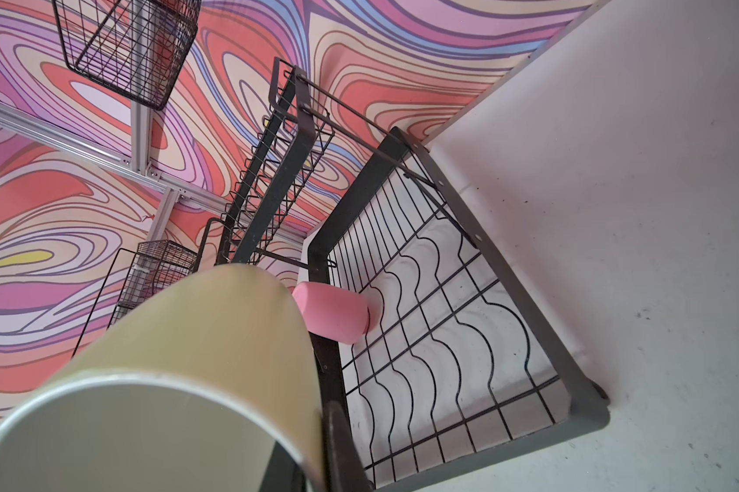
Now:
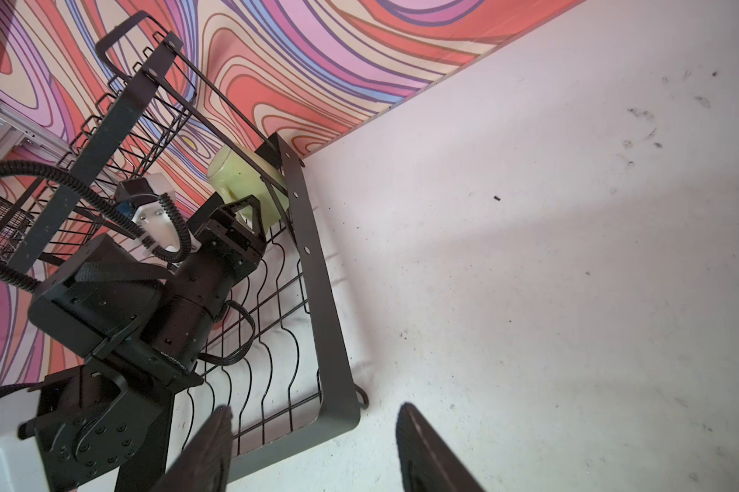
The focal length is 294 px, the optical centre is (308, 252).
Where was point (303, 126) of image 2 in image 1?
[420, 111]
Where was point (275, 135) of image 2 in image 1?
[395, 128]
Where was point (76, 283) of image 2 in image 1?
moved
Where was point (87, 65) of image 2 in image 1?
[219, 121]
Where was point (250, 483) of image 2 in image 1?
[457, 484]
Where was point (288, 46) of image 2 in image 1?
[400, 36]
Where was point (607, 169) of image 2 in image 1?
out of view
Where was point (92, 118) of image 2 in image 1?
[225, 164]
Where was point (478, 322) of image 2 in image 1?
out of view
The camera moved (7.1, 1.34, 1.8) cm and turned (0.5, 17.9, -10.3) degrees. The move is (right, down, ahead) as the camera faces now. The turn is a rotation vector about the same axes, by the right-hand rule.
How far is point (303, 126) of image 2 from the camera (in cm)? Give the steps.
Match in image 1: (420, 111)
Lens distortion: small, but non-square pixels can throw off triangulation
Estimated depth: about 50.8 cm
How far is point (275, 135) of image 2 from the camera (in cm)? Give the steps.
Match in image 1: (395, 128)
Lens distortion: small
With the camera's turn undone = (395, 128) rotated by (-0.5, -17.9, 10.3) degrees = (320, 146)
Disparity in x = 320 - 275 = 45 px
Pixels from centre = 320 - 308 = 12 px
Depth = (focal length * move right - pixels from centre * move ahead) / disparity = (294 * 7.1 - 12 * 1.8) / 45 = (2087.4 - 21.6) / 45 = 2065.8 / 45 = 45.9 cm
